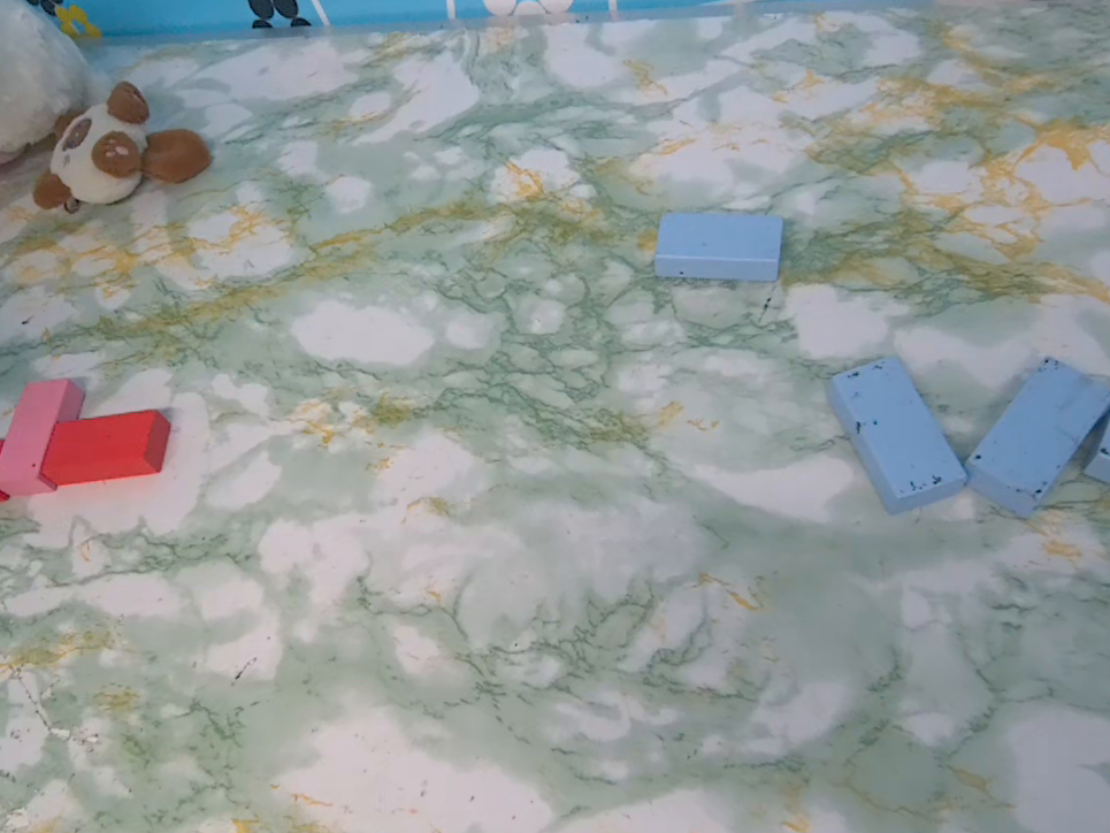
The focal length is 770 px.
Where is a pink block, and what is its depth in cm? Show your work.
Pixel: (51, 399)
Edges: (18, 495), (61, 380)
Size in pixels = √((61 − 18)² + (495 − 380)²) = 123 px
Real size ≈ 6.5 cm
Distance = focal length × real size / size in pixels = 770 × 6.5 / 123 = 40.7 cm
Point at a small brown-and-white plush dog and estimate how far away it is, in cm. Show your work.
Pixel: (97, 165)
Edges: (101, 104), (127, 195)
Size in pixels = √((127 − 101)² + (195 − 104)²) = 95 px
Real size ≈ 5.9 cm
Distance = focal length × real size / size in pixels = 770 × 5.9 / 95 = 47.8 cm
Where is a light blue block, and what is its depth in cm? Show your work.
Pixel: (1056, 409)
Edges: (991, 500), (1082, 374)
Size in pixels = √((1082 − 991)² + (500 − 374)²) = 155 px
Real size ≈ 6.5 cm
Distance = focal length × real size / size in pixels = 770 × 6.5 / 155 = 32.3 cm
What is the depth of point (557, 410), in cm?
37.3
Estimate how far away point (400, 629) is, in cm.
33.7
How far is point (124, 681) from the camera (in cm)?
35.1
